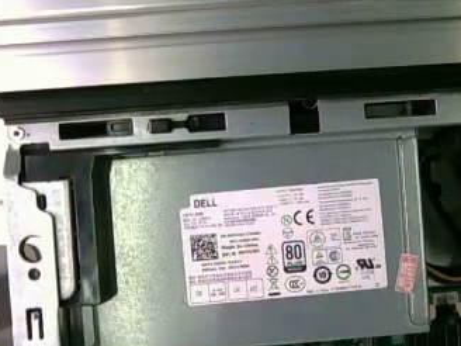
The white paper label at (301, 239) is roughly 4.2 cm across.
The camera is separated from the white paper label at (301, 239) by 21.6 cm.
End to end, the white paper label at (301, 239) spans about 7.8 cm.
